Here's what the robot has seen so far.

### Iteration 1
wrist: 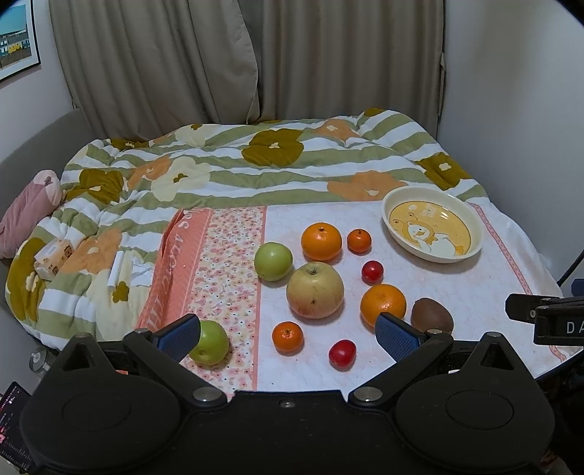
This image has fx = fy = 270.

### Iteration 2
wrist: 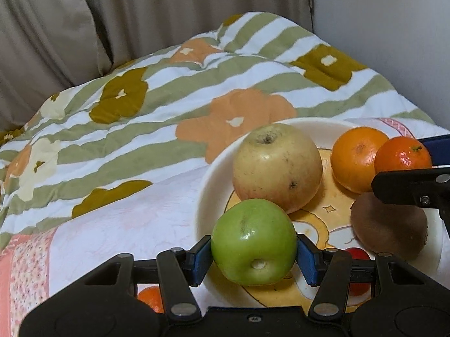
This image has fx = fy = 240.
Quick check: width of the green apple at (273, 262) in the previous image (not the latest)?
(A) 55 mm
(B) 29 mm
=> A
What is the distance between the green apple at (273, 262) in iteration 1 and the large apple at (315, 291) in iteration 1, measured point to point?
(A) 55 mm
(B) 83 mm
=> B
